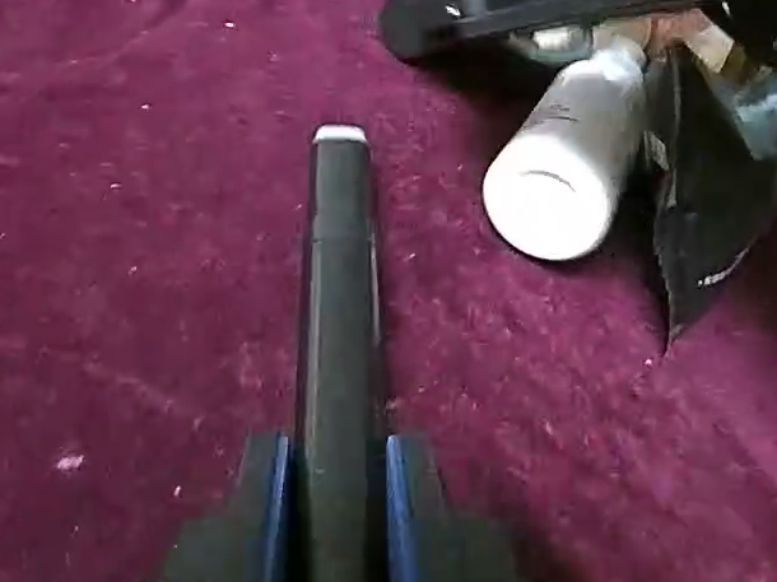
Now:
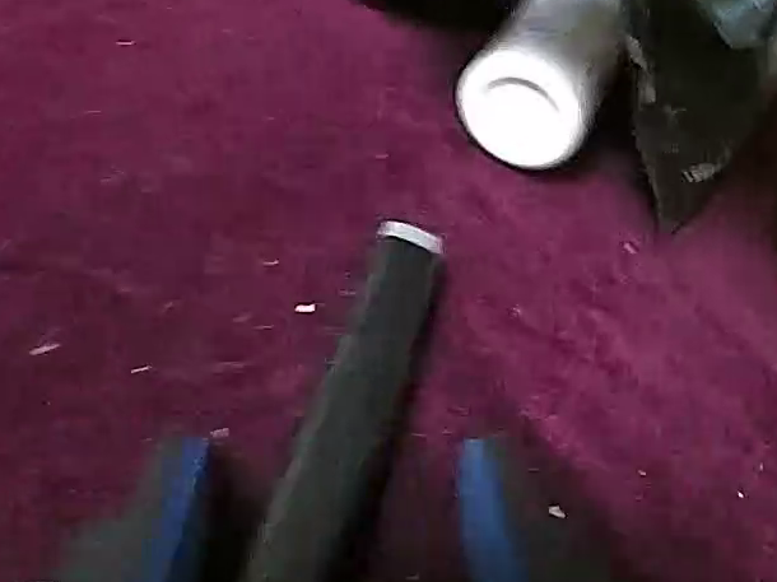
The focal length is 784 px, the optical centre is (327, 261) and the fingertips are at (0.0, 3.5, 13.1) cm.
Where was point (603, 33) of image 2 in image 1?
[625, 122]
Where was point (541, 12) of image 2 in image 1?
[568, 95]
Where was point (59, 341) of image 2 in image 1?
[79, 457]
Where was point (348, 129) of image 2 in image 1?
[376, 224]
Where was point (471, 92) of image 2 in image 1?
[498, 182]
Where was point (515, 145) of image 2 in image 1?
[538, 239]
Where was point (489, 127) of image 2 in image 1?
[513, 220]
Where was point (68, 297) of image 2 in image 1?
[83, 407]
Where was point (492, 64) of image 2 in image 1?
[519, 153]
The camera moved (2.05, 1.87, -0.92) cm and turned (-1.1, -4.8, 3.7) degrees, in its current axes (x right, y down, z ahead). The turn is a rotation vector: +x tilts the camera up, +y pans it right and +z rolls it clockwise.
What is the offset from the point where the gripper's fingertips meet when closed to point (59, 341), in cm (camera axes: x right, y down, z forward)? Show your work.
Same point in image 1: (79, 457)
Lens distortion: significant, but it mostly cancels in the depth
With the camera's turn undone = (79, 457) rotated by (1.1, 4.8, -3.7) degrees = (163, 450)
Disparity in y = 450 - 341 = 109 px
Pixels from centre = 450 - 261 = 189 px
Depth = (focal length * move down - pixels from centre * move ahead) / disparity = (784 * 1.87 - 189 * (-0.92)) / 109 = (1466.08 - (-173.88)) / 109 = 1639.96 / 109 = 15.0 cm
Right of the camera ≈ -5.4 cm
Down from the camera ≈ 1.6 cm
From the fingertips = (right, down, depth) - fingertips = (-5.4, 1.6, 15.0) - (0.0, 3.5, 13.1) = (-5.4, -1.9, 1.9) cm
Would closing now pinch that exact spot? no
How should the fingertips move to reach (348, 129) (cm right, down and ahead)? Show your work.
Same point in image 1: (376, 224)
Lens distortion: small
With the camera's turn undone = (376, 224) rotated by (1.1, 4.8, -3.7) degrees = (439, 203)
Disparity in x = 439 - 348 = 91 px
Pixels from centre = 439 - 327 = 112 px
Depth = (focal length * move right - pixels from centre * move ahead) / disparity = (784 * 2.05 - 112 * (-0.92)) / 91 = (1607.2 - (-103.04)) / 91 = 1710.24 / 91 = 18.8 cm
Right of the camera = (x - centre x) * depth / focal length = (348 - 327) * 18.8 / 784 = 0.5 cm
Down from the camera = (y - centre y) * depth / focal length = (129 - 261) * 18.8 / 784 = -3.2 cm
From the fingertips = (right, down, depth) - fingertips = (0.5, -3.2, 18.8) - (0.0, 3.5, 13.1) = (0.5, -6.7, 5.7) cm
Would closing now pinch that exact spot? no
